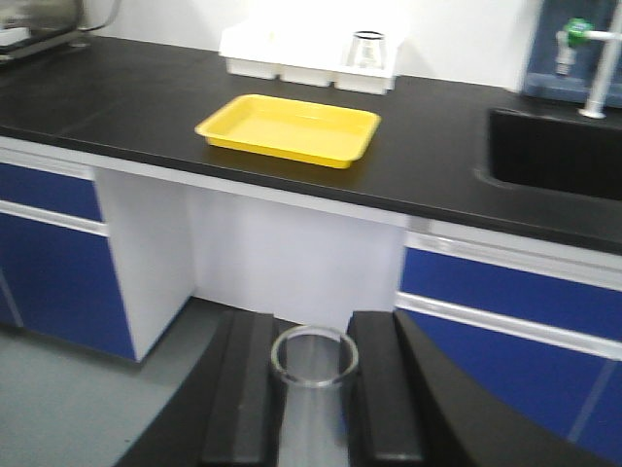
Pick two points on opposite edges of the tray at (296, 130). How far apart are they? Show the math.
Real size ≈ 33.6 cm
Opposite edges: (210, 116), (367, 142)
Size in pixels = √((367 − 210)² + (142 − 116)²) = 159 px
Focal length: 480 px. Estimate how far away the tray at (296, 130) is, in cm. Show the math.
Depth = focal length × real size ÷ size in pixels = 480 × 33.6 ÷ 159 = 101.4 cm
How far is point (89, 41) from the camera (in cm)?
158.8
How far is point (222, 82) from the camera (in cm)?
130.0
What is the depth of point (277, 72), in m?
1.351
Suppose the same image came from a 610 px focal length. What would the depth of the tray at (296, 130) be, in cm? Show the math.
Depth = focal length × real size ÷ size in pixels = 610 × 33.6 ÷ 159 = 128.9 cm
